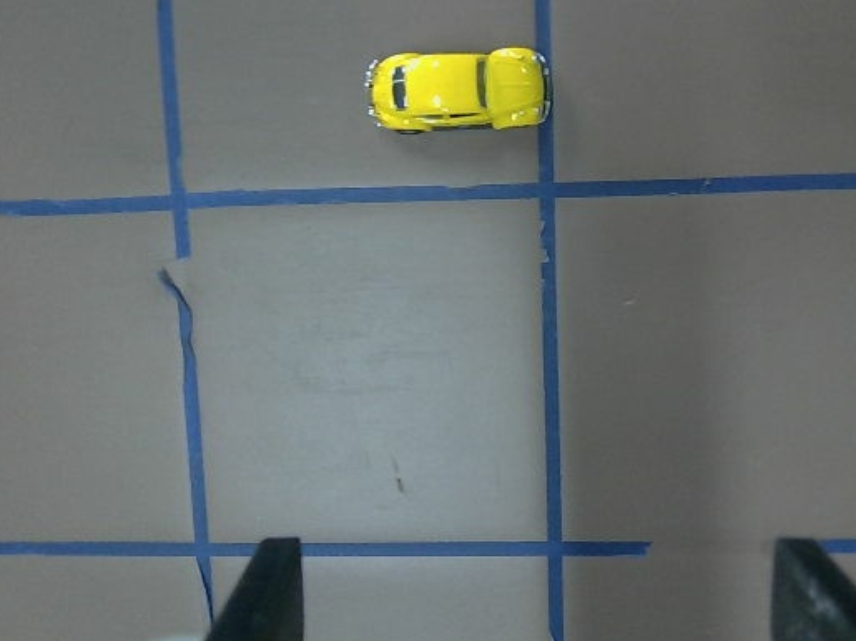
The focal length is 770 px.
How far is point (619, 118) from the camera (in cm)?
48.1
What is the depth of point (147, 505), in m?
0.538
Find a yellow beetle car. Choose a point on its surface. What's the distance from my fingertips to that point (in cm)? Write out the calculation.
Where the fingertips would meet: pixel (531, 556), depth ≈ 16.0 cm
Yellow beetle car: pixel (421, 93), depth ≈ 45.5 cm
Ahead = object depth - fingertip depth = 45.5 - 16.0 = 29.5 cm
Right of the fingertips ≈ -4.2 cm
Down from the fingertips ≈ -16.8 cm
Straight-line distance = √(ahead² + right² + down²) = √(29.5² + (-4.2)² + (-16.8)²) = 34.2 cm
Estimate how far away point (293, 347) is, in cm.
51.6
